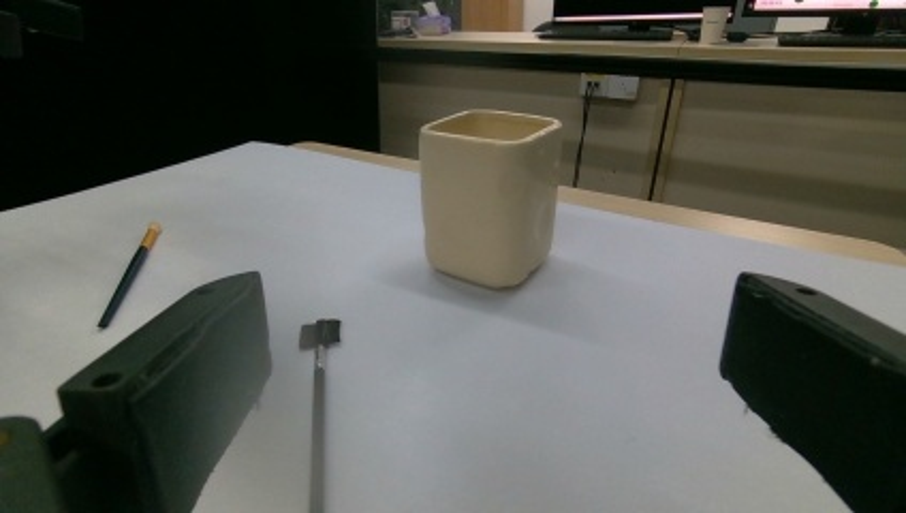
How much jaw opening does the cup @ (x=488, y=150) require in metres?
0.095 metres

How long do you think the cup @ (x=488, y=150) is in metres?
0.135 metres

